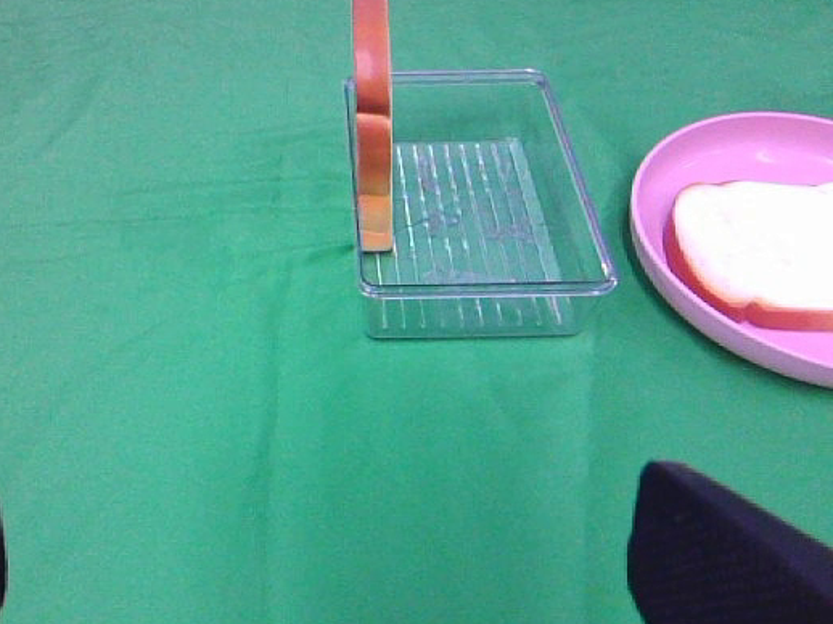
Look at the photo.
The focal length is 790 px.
Taking max over x of the image's centre point and the bread slice near (748, 245), which would be picked, the centre or the object? Answer: The object
Does hugging the left side of the frame give more or less clearance from the bread slice near (748, 245) than hugging the right side? Answer: More
